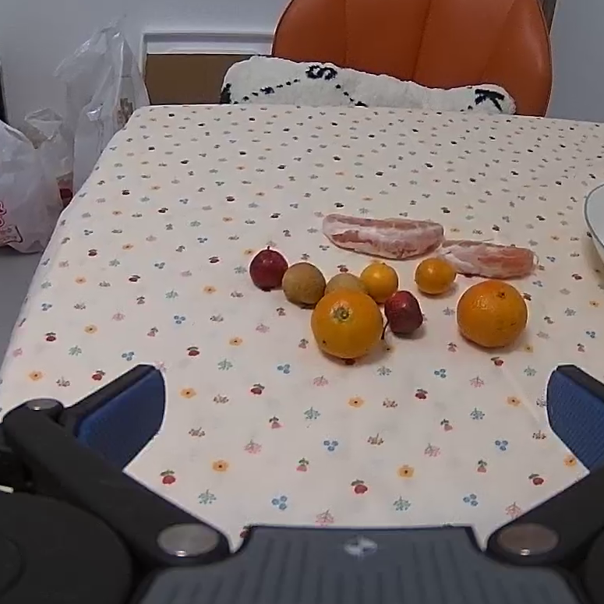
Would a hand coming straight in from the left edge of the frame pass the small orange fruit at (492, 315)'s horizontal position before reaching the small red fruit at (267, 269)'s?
no
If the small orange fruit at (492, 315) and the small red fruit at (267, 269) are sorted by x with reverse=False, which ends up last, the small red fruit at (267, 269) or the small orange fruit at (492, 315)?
the small orange fruit
